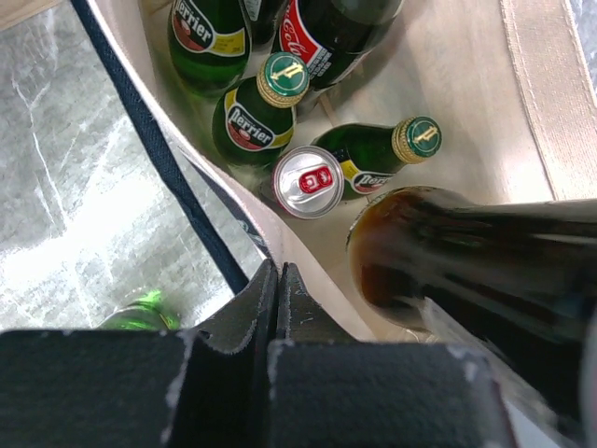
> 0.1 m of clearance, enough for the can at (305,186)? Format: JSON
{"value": true}
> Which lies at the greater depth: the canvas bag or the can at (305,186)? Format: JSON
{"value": "can"}
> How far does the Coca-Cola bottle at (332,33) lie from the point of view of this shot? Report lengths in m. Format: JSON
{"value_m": 0.208}
